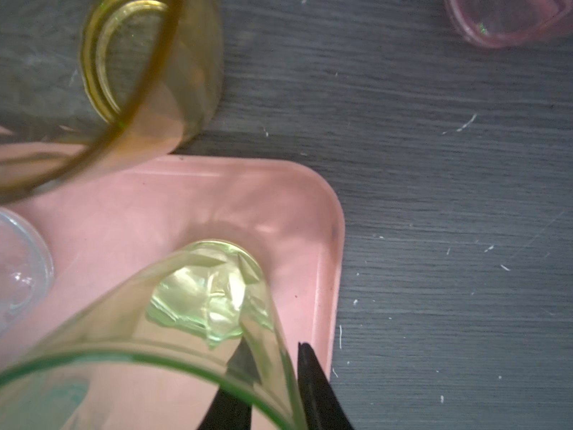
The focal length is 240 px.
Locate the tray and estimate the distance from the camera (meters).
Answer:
(136, 194), 0.124 meters

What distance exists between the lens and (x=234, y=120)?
121 mm

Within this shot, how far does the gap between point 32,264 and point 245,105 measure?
0.14m

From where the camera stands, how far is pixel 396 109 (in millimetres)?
127

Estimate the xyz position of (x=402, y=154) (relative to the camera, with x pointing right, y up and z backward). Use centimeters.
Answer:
(6.2, 3.1, -13.2)

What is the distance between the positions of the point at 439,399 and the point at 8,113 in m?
0.30

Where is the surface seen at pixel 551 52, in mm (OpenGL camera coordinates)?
(133, 77, -126)

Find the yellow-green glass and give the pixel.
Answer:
(191, 297)

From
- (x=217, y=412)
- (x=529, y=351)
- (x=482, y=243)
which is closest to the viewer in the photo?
(x=217, y=412)

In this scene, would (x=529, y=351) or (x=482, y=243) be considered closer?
(x=482, y=243)

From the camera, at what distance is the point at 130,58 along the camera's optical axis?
11.1cm

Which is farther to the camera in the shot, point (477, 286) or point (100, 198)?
point (477, 286)

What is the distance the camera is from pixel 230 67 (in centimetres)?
11.6

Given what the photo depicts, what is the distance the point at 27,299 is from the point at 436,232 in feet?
0.79

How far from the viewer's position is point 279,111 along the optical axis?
122 millimetres

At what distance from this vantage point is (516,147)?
0.446 ft

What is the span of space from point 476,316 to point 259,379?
158 mm

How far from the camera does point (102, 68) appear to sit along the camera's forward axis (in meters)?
0.11

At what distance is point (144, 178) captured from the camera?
12.2cm
